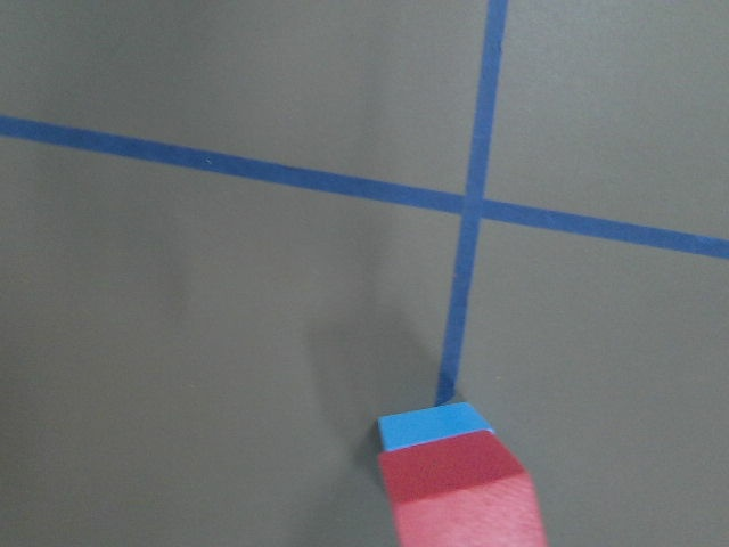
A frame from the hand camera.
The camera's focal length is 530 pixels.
distance camera the point at (140, 486)
Tell me briefly.
28.1 cm.

how far the point at (350, 130) from the point at (140, 486)
Tell me briefly.
Looks like 22.0 cm.

The point at (321, 464) to the point at (491, 262), how far? Tell me briefly.
Just about 14.3 cm.

Please tell me the depth of the point at (321, 464) as seen from the camera. Tell me briefly.
It's roughly 28.5 cm from the lens.

From this vantage point, how far off is the point at (428, 57)? Tell me briefly.
Somewhere near 28.4 cm.

Tell me the distance from the viewpoint to the point at (571, 55). Tell me briefly.
Its depth is about 28.8 cm.

